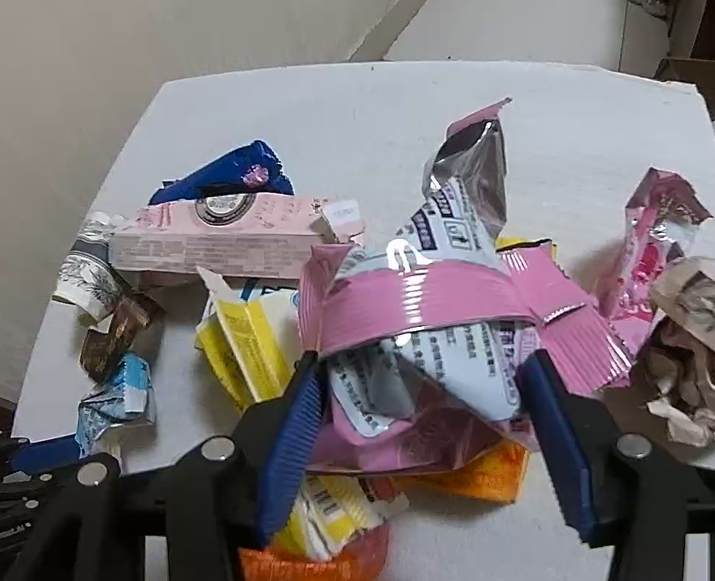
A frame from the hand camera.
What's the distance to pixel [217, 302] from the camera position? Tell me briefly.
The depth is 188 millimeters.
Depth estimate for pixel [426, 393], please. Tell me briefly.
Approximately 109 millimeters.
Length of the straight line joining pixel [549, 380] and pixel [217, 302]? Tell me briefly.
The distance is about 140 millimeters.
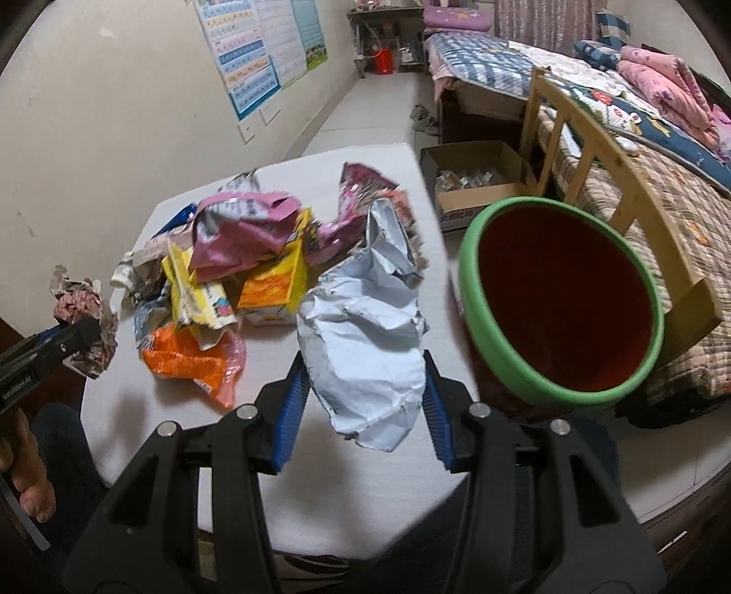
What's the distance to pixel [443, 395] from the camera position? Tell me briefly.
The depth is 86 millimeters.
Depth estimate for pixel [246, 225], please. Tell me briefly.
Approximately 229 millimeters.
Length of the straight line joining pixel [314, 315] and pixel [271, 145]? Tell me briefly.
The distance is about 1250 millimeters.
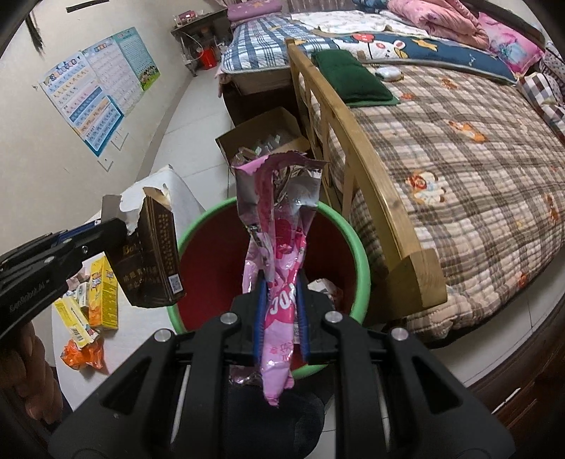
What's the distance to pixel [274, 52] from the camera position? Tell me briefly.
The depth is 604 millimeters.
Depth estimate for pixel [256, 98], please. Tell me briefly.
Approximately 754 millimeters.
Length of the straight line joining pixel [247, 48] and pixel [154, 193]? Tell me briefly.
The distance is about 843 millimeters.
